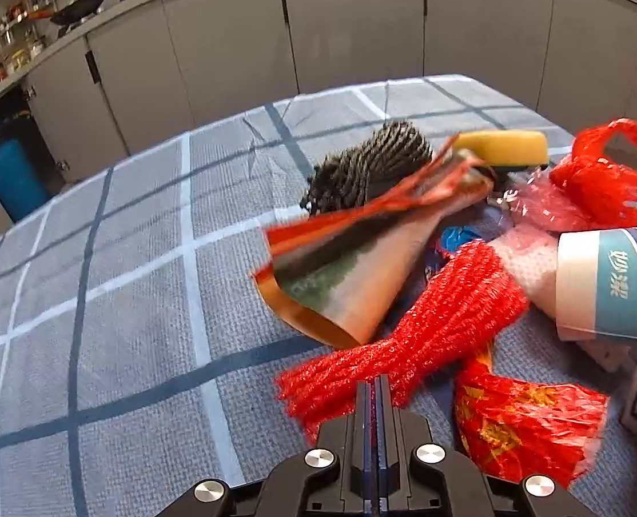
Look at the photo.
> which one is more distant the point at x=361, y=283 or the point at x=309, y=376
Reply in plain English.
The point at x=361, y=283 is deeper.
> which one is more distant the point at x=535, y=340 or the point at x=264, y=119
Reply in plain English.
The point at x=264, y=119 is deeper.
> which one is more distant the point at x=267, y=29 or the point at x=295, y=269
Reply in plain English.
The point at x=267, y=29 is deeper.
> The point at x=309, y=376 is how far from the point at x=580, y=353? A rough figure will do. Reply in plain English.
Looks like 14 cm.
